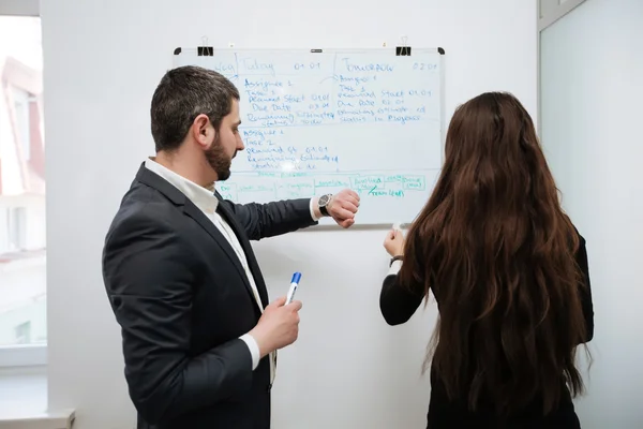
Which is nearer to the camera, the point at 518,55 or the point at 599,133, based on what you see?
the point at 599,133

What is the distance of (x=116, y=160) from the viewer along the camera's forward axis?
58.0 inches

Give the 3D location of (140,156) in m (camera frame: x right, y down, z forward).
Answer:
(-0.71, -0.23, 1.48)

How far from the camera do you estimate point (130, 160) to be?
148 centimetres

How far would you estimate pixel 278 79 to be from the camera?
148 cm

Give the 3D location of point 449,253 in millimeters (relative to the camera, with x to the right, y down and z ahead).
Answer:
(278, 85, 820)

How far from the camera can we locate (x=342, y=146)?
1511 millimetres

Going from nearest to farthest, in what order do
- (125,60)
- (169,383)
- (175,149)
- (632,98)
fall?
(169,383) → (175,149) → (632,98) → (125,60)

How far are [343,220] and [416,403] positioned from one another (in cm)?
88

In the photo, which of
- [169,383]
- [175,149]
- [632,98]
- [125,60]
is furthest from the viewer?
[125,60]

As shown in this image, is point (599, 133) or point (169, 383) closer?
point (169, 383)

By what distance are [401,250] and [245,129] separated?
31.0 inches

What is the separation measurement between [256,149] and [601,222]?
128cm

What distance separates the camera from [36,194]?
1.75m

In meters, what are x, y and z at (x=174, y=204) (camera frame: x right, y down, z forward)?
(-0.33, -0.02, 0.84)

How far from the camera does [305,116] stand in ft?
4.91

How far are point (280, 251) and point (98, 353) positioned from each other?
2.66 feet

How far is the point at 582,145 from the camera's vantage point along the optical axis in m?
1.39

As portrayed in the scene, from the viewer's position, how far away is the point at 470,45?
1544 millimetres

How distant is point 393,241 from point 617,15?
105 cm

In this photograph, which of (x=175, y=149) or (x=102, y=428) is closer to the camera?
(x=175, y=149)

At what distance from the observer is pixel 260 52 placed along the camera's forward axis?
1.47 m

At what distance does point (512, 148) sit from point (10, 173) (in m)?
2.07
